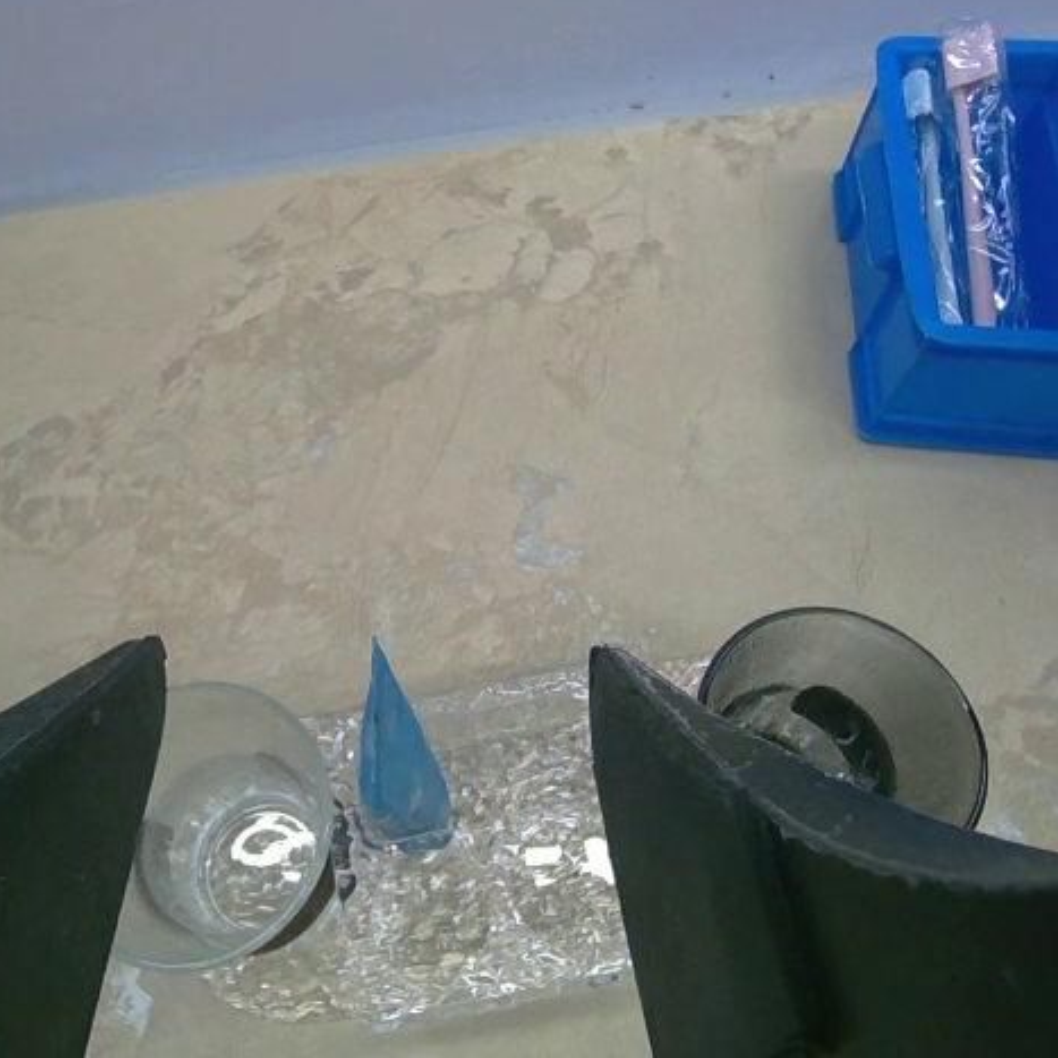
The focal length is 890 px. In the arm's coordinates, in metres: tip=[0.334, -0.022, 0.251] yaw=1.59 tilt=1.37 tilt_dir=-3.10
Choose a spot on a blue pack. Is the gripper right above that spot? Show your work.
Blue pack: pixel (399, 775)
Where the gripper would land: (446, 878)
Offset right in the image ≈ -0.008 m
Offset up in the image ≈ 0.012 m
Image right, in the arm's axes = (cos(yaw), sin(yaw)) = (cos(1.59), sin(1.59)) = (-0.019, 1.000)
Image up, in the arm's axes = (-sin(yaw), cos(yaw)) = (-1.000, -0.019)
Move = offset right × image right + offset up × image up = -0.008 × (-0.019, 1.000) + 0.012 × (-1.000, -0.019) = (-0.012, -0.008) m
Goal = tip + move = (0.334, -0.022) + (-0.012, -0.008) = (0.322, -0.030) m
Length of the move = √((-0.012)² + (-0.008)²) = 0.014 m
Lined up (within 0.02 m)? 0.014 < 0.02, so yes
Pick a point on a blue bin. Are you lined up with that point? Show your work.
Blue bin: pixel (1045, 390)
Where the gripper would land: (446, 878)
Offset right in the image ≈ 0.264 m
Offset up in the image ≈ 0.184 m
Image right, in the arm's axes = (cos(yaw), sin(yaw)) = (cos(1.59), sin(1.59)) = (-0.019, 1.000)
Image up, in the arm's axes = (-sin(yaw), cos(yaw)) = (-1.000, -0.019)
Move = offset right × image right + offset up × image up = 0.264 × (-0.019, 1.000) + 0.184 × (-1.000, -0.019) = (-0.189, 0.261) m
Goal = tip + move = (0.334, -0.022) + (-0.189, 0.261) = (0.145, 0.239) m
Length of the move = √((-0.189)² + 0.261²) = 0.322 m
Lined up (within 0.02 m)? 0.322 ≥ 0.02, so no
